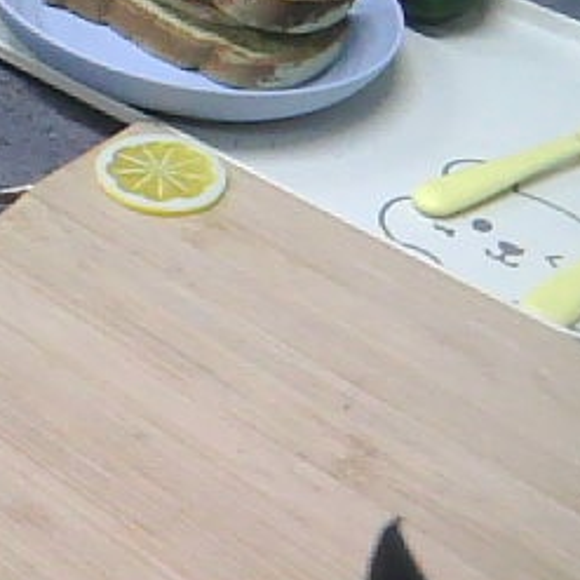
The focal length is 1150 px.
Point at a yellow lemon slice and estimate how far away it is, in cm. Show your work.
Pixel: (160, 174)
Opposite edges: (97, 174), (226, 174)
Span in pixels = 226 - 97 = 129 px
Real span ≈ 5.7 cm
Depth = focal length × real span / span in pixels = 1150 × 5.7 / 129 = 50.8 cm
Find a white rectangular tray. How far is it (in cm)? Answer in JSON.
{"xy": [515, 76], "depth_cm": 63.5}
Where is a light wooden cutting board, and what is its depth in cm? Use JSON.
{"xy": [146, 428], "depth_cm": 39.9}
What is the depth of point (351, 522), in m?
0.38
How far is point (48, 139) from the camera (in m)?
0.55
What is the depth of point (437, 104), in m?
0.61
